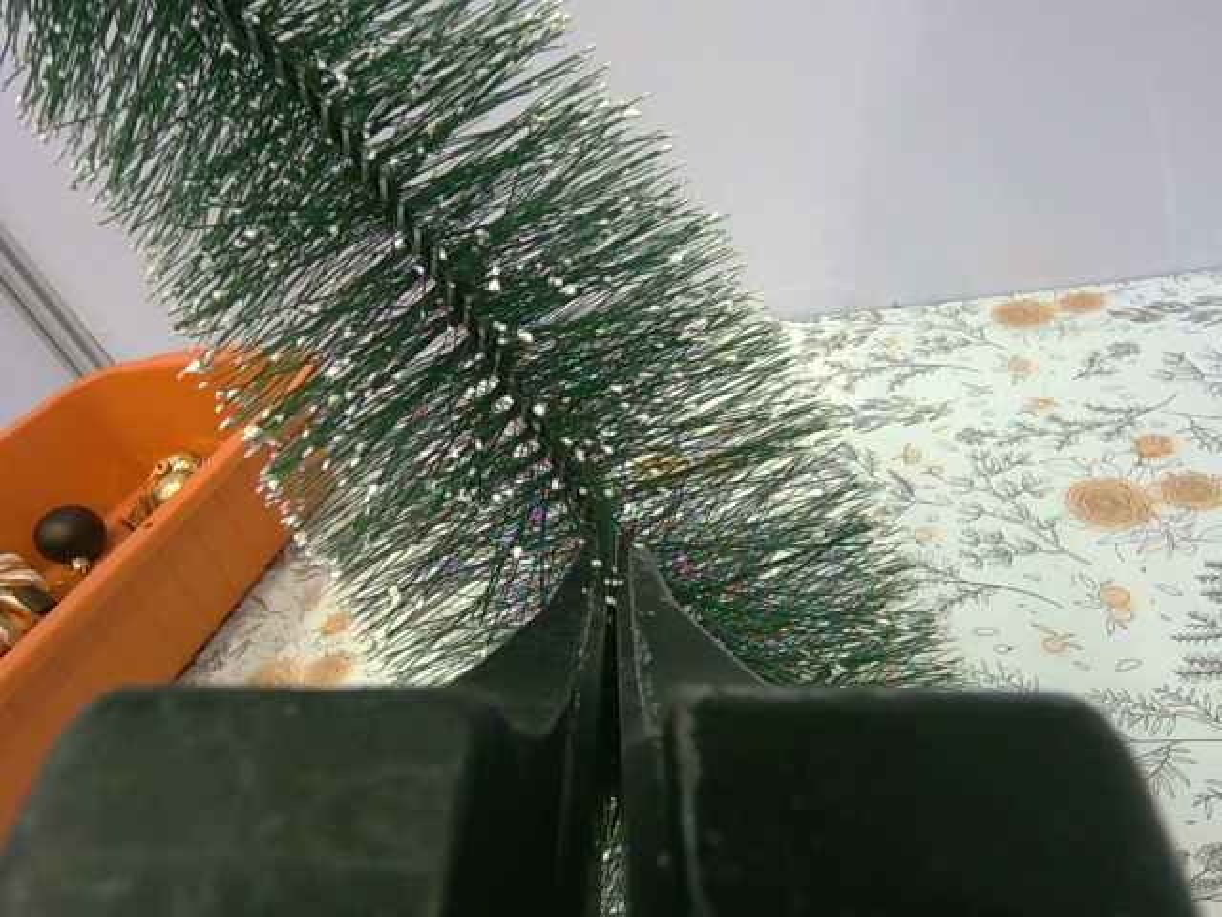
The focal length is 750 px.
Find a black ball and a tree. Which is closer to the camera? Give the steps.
Black ball: at (69, 533), depth ≈ 58.0 cm
Tree: at (506, 362), depth ≈ 13.8 cm
Depths: 13.8 < 58.0
Closer: tree
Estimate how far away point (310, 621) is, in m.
0.489
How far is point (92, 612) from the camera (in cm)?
39.1
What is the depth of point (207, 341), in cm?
13.6
